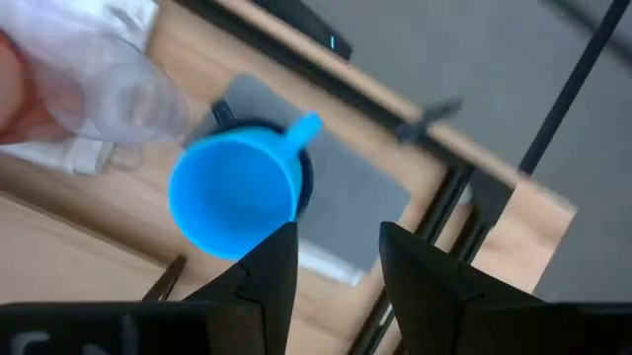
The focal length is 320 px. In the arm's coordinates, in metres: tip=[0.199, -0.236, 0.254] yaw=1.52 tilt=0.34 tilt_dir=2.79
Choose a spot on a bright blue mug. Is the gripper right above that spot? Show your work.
Bright blue mug: at (235, 189)
Spot straight below the gripper: (305, 193)
Offset right in the picture ≈ -0.052 m
Offset up in the picture ≈ 0.006 m
Picture right, in the arm's axes = (cos(yaw), sin(yaw)) = (cos(1.52), sin(1.52)) = (0.051, 0.999)
Picture up, in the arm's axes = (-sin(yaw), cos(yaw)) = (-0.999, 0.051)
Move = offset right × picture right + offset up × picture up = -0.052 × (0.051, 0.999) + 0.006 × (-0.999, 0.051) = (-0.009, -0.052) m
New position = tip + move = (0.199, -0.236) + (-0.009, -0.052) = (0.190, -0.288) m
Length of the move = √((-0.009)² + (-0.052)²) = 0.053 m
Lined up (within 0.02 m)? 0.053 ≥ 0.02, so no
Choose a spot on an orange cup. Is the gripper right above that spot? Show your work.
Orange cup: at (21, 94)
Spot straight below the gripper: (305, 193)
Offset right in the picture ≈ -0.187 m
Offset up in the picture ≈ 0.070 m
Picture right, in the arm's axes = (cos(yaw), sin(yaw)) = (cos(1.52), sin(1.52)) = (0.051, 0.999)
Picture up, in the arm's axes = (-sin(yaw), cos(yaw)) = (-0.999, 0.051)
Move = offset right × picture right + offset up × picture up = -0.187 × (0.051, 0.999) + 0.070 × (-0.999, 0.051) = (-0.079, -0.183) m
New position = tip + move = (0.199, -0.236) + (-0.079, -0.183) = (0.120, -0.419) m
Length of the move = √((-0.079)² + (-0.183)²) = 0.199 m
Lined up (within 0.02 m)? 0.199 ≥ 0.02, so no
